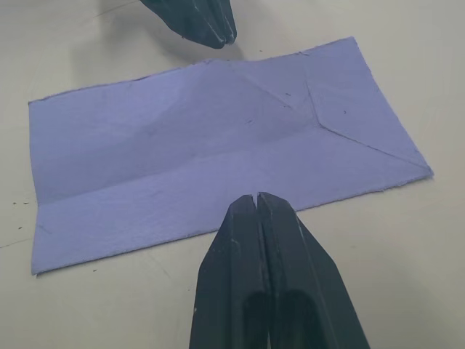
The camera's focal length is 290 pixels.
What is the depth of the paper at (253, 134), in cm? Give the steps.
Actual span ≈ 15.0 cm
Edges: (36, 186), (387, 103)
Apparent span = √((387 - 36)² + (186 - 103)²) = 361 px
Depth = focal length · actual span / apparent span = 290 · 15.0 / 361 = 12.0 cm
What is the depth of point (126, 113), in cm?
12.7
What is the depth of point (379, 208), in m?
0.10
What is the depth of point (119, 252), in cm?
10.0
